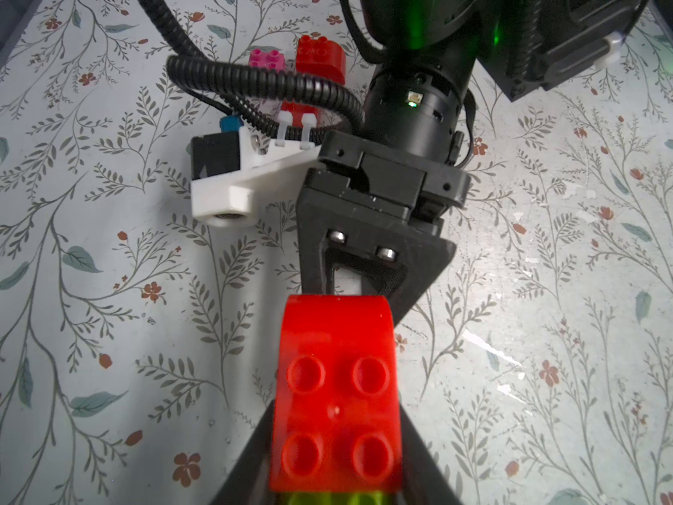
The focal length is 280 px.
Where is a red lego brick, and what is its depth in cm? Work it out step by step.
Pixel: (337, 451)
Opposite edges: (276, 393), (397, 393)
Apparent size = 397 - 276 = 121 px
Physical size ≈ 3.2 cm
Distance = focal length · physical size / apparent size = 280 · 3.2 / 121 = 7.4 cm
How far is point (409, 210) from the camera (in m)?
0.120
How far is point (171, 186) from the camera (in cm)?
23.2
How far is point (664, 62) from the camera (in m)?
0.306
